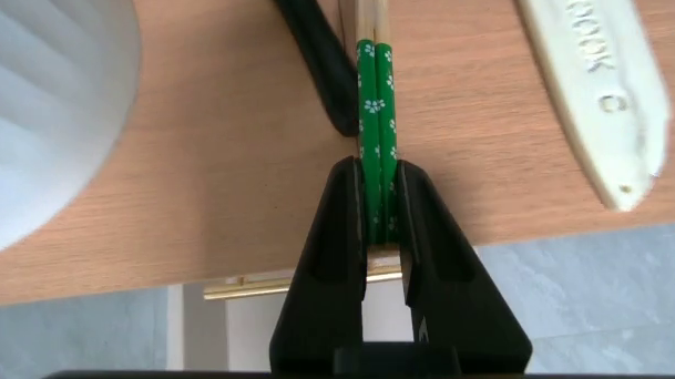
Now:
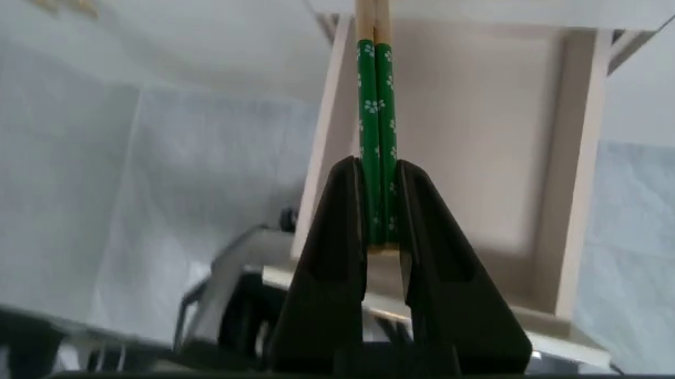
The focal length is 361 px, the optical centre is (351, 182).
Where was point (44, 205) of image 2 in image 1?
out of view
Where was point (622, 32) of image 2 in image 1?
hidden
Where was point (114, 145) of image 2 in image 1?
out of view
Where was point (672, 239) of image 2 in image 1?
[570, 315]
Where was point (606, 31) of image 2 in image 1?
hidden
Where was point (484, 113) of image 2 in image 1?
[372, 287]
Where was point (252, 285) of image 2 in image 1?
out of view
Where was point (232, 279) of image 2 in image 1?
out of view
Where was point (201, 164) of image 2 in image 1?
out of view
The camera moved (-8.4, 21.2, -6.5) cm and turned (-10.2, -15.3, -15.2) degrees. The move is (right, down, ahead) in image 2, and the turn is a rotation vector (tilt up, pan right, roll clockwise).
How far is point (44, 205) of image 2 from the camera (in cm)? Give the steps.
Same point in image 1: out of view, so can't triangulate
Depth by eye ≈ 107.0 cm
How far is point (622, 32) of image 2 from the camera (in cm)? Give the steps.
Same point in image 1: hidden, so can't triangulate
Depth by eye ≈ 40.6 cm
